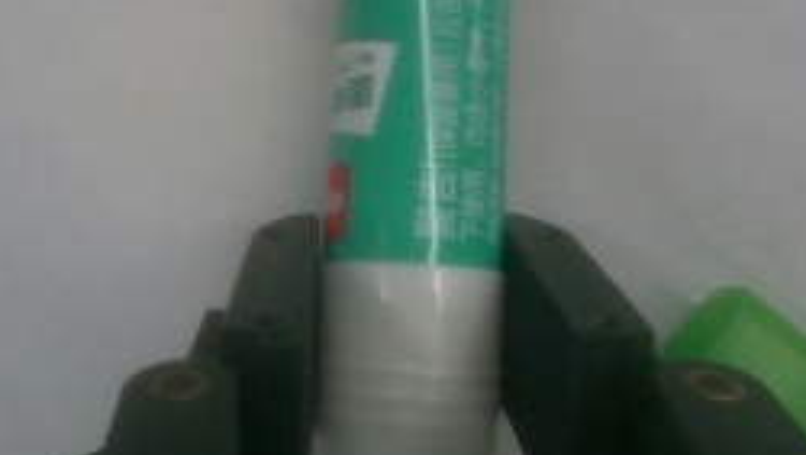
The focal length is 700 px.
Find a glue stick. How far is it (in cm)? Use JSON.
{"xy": [420, 91], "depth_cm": 7.6}
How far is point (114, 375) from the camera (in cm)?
11.1
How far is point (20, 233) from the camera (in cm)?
11.3
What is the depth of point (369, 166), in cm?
7.7
